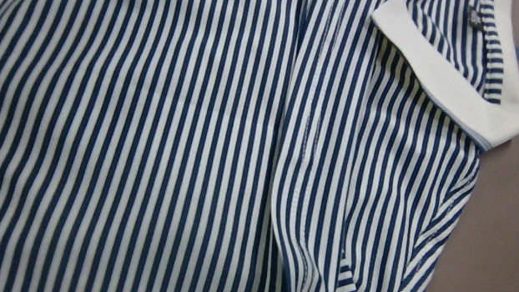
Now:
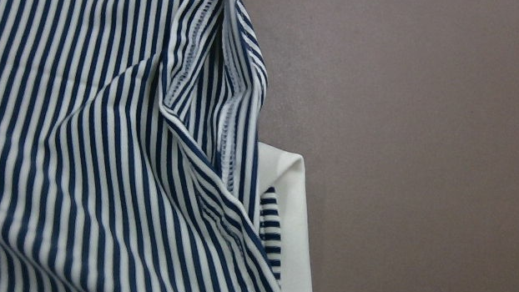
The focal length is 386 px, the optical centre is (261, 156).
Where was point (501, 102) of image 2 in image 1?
out of view
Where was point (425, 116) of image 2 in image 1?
out of view
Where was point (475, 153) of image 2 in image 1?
out of view
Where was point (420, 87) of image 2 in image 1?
out of view
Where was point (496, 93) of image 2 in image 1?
out of view
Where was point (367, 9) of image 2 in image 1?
out of view
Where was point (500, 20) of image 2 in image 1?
out of view
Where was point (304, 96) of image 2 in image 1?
out of view
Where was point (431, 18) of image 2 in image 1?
out of view
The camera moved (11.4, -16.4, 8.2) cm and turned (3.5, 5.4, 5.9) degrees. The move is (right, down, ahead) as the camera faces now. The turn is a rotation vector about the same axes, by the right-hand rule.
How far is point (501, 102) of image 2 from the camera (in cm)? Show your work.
In image 1: out of view, so can't triangulate
Depth by eye ~ 30.2 cm
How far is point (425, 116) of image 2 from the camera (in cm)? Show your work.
In image 1: out of view, so can't triangulate
Depth by eye ~ 27.6 cm
